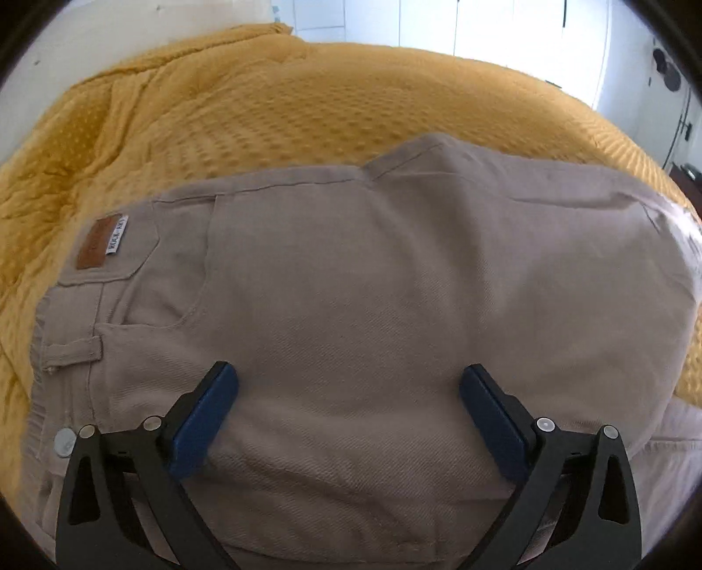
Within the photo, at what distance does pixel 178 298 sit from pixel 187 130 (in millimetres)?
265

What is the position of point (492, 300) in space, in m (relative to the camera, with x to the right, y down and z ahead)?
(0.065, 0.003, 0.108)

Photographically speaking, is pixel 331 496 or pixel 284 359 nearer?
pixel 331 496

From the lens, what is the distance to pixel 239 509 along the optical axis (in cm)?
6.7

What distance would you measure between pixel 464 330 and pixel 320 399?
0.063 metres

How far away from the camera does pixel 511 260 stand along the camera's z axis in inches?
4.71

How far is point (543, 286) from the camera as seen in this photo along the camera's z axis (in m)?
0.113

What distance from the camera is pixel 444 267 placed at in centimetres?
11.8

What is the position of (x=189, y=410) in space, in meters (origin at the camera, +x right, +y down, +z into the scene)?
(-0.048, 0.036, 0.068)

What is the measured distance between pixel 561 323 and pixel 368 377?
0.318 ft

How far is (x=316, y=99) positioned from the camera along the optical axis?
0.257m

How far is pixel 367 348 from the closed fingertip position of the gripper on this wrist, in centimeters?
3.2

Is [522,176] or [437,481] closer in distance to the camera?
[437,481]

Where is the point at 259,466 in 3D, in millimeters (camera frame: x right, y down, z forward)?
(-29, 58, 75)

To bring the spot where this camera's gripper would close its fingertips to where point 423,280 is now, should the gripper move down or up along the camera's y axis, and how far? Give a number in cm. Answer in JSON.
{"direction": "up", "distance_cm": 4.0}

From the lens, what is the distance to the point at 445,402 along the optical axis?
0.302 ft

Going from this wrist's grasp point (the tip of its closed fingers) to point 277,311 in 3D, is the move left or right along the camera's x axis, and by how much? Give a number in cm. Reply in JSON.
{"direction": "left", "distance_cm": 2.8}

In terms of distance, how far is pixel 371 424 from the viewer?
0.087 metres

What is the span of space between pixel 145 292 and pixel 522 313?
187mm

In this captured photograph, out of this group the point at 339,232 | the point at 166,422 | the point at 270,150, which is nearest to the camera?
the point at 166,422

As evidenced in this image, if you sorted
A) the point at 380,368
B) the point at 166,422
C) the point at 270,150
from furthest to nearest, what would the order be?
the point at 270,150
the point at 380,368
the point at 166,422

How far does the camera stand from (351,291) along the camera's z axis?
114 mm

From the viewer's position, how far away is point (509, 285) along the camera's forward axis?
11.3 cm

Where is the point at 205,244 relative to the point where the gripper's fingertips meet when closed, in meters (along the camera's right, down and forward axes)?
(-0.075, -0.061, 0.000)

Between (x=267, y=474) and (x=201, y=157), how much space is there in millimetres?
245

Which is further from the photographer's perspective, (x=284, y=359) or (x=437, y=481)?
(x=284, y=359)
